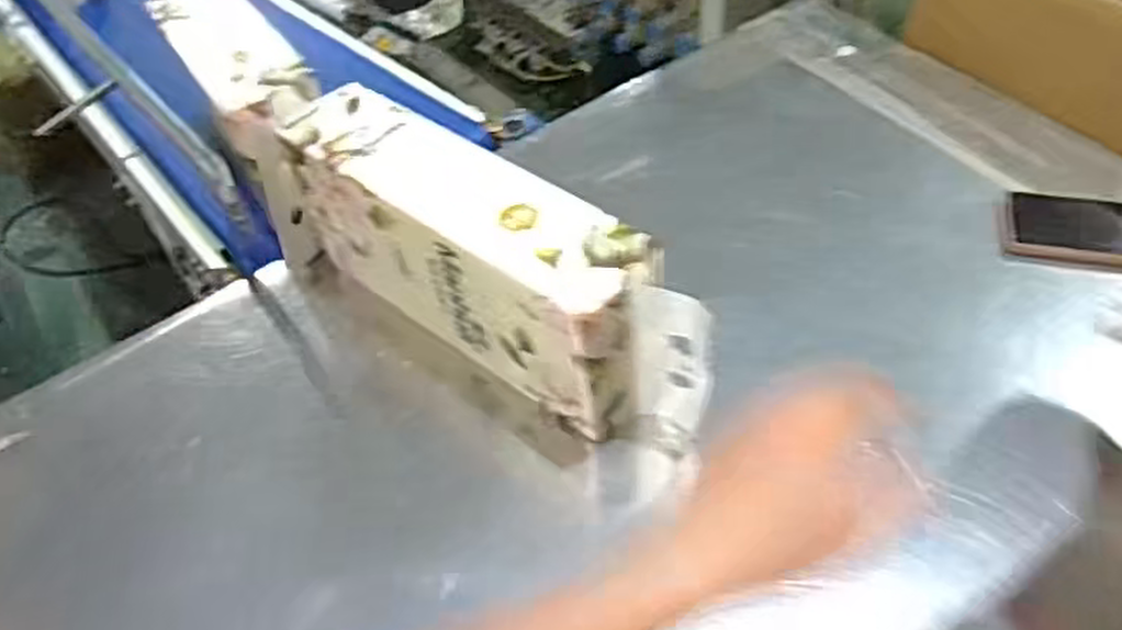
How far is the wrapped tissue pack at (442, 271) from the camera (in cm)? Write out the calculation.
Edges: (276, 127), (606, 344)
True size ≈ 32.8 cm
Apparent size = √((606 - 276)² + (344 - 127)²) = 395 px
Focal length ≈ 880 px
Distance from the camera = focal length · true size / apparent size = 880 · 32.8 / 395 = 73.1 cm
